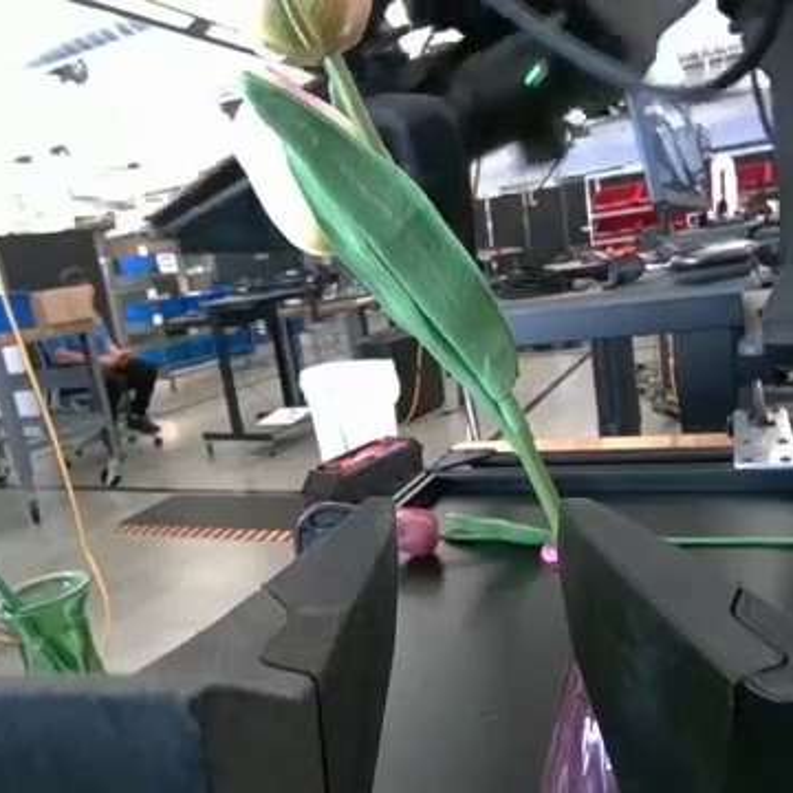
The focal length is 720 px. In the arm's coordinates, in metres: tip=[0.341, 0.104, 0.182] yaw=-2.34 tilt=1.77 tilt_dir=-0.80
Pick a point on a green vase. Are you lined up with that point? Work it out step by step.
Green vase: at (49, 624)
Where the gripper would land if it went straight down: below the image
Gap right in the image ≈ -0.166 m
Gap up in the image ≈ 0.155 m
Image right, in the arm's axes = (cos(yaw), sin(yaw)) = (cos(-2.34), sin(-2.34)) = (-0.696, -0.718)
Image up, in the arm's axes = (-sin(yaw), cos(yaw)) = (0.718, -0.696)
Move = gap right · image right + gap up · image up = -0.166 · (-0.696, -0.718) + 0.155 · (0.718, -0.696) = (0.227, 0.011) m
New position = tip + move = (0.341, 0.104) + (0.227, 0.011) = (0.568, 0.115) m
Length of the move = √(0.227² + 0.011²) = 0.227 m
Lined up (within 0.02 m)? 0.227 ≥ 0.02, so no
